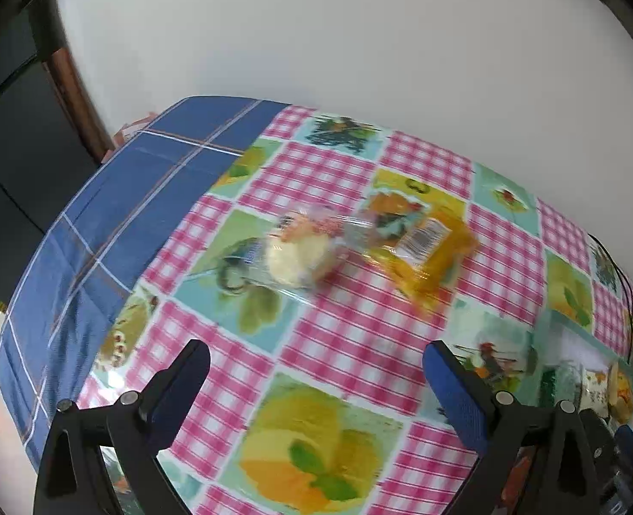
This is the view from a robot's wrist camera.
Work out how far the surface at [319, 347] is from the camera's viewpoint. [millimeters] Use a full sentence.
From the lens, the surface at [319, 347] is about 203 mm away.
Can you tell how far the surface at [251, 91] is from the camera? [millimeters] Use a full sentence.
In this image, the depth of the surface at [251, 91] is roughly 406 mm.
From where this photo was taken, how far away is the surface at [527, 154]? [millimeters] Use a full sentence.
The distance from the camera to the surface at [527, 154] is 259 mm.
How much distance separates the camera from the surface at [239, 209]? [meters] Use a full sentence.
From the lens, the surface at [239, 209] is about 0.272 m away.
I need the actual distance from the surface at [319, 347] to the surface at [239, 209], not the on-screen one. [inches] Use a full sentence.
The vector from the surface at [319, 347] to the surface at [239, 209] has a length of 6.5 in.
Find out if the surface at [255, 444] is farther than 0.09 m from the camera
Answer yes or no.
yes
